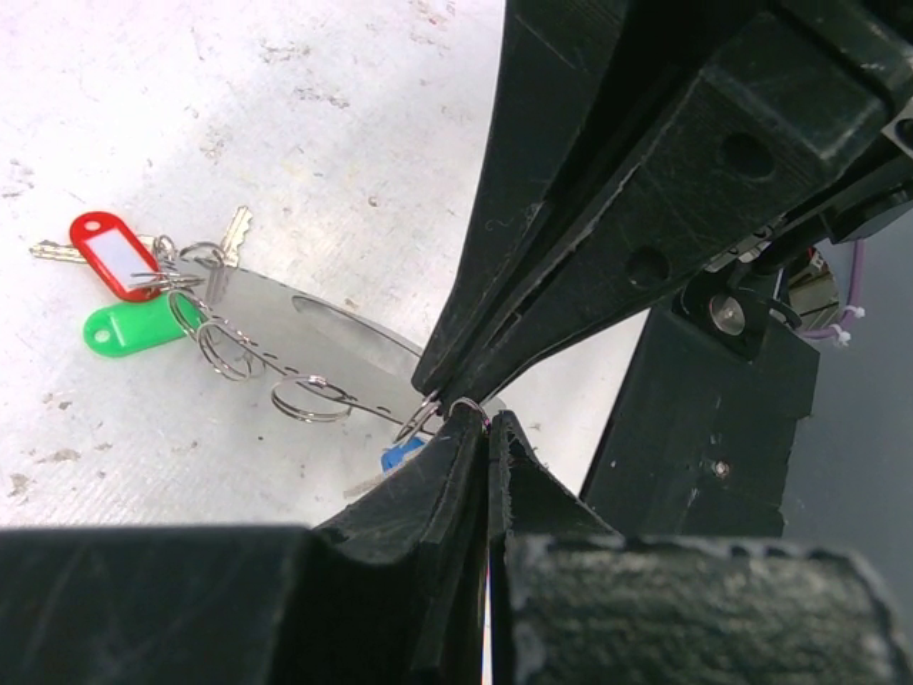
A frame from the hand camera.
- the red-tagged key at pixel (106, 243) actual length: 5 cm
- width of the red-tagged key at pixel (106, 243): 2 cm
- the red-tagged key at pixel (106, 243) camera distance: 27 cm
- the green-tagged key at pixel (127, 327) depth (from camera): 26 cm
